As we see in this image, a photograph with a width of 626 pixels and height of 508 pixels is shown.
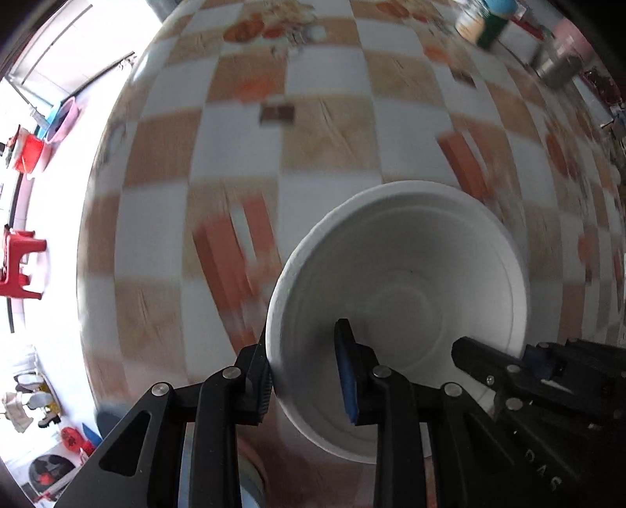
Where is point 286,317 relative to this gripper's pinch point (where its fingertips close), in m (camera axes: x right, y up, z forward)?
(-0.009, 0.012, -0.029)

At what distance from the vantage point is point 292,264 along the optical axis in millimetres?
101

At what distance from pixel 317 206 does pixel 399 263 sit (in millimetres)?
66

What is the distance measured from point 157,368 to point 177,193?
142mm

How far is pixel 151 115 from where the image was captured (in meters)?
0.163

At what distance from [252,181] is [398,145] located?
114 millimetres

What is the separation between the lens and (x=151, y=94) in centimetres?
16.4

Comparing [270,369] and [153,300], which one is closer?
[270,369]

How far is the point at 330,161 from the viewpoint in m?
0.160

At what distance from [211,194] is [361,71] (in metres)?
0.172

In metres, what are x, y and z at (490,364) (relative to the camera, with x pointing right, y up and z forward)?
(0.094, -0.050, 0.088)

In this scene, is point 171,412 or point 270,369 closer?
point 171,412

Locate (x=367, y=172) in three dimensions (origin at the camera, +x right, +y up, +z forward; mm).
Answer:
(43, 66, 159)

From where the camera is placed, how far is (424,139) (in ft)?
0.517

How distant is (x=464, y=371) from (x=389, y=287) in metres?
0.073

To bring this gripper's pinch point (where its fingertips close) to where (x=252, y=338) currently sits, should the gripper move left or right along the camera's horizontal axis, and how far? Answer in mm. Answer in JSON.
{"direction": "left", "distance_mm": 37}

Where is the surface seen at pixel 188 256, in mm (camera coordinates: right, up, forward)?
(-86, 6, 160)

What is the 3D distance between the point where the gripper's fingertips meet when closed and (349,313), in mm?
27

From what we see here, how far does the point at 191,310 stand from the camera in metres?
0.158

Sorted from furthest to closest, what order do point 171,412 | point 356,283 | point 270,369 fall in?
point 356,283
point 270,369
point 171,412

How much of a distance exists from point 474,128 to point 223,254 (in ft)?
0.805

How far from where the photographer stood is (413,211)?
0.350 feet

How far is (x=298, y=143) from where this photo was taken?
0.527 ft

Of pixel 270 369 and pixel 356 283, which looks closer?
pixel 270 369

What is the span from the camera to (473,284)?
0.118 metres

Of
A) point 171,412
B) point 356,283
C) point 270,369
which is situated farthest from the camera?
point 356,283

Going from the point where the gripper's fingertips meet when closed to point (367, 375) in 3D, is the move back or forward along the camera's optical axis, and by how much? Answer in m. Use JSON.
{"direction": "back", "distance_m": 0.052}
